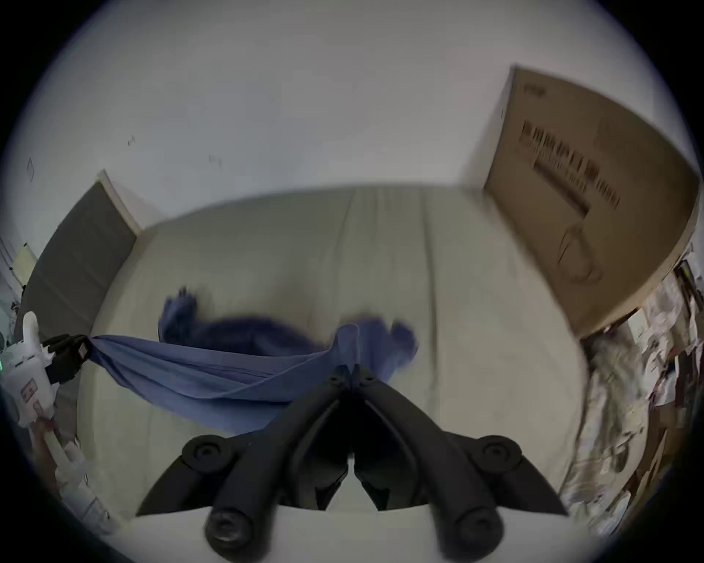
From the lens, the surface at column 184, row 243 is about 0.477 m away.
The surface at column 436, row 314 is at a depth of 0.323 m.
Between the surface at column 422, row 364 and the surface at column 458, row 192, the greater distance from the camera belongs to the surface at column 458, row 192.
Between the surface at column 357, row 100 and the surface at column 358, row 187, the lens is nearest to the surface at column 357, row 100.
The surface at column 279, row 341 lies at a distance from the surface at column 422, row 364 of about 0.217 m.
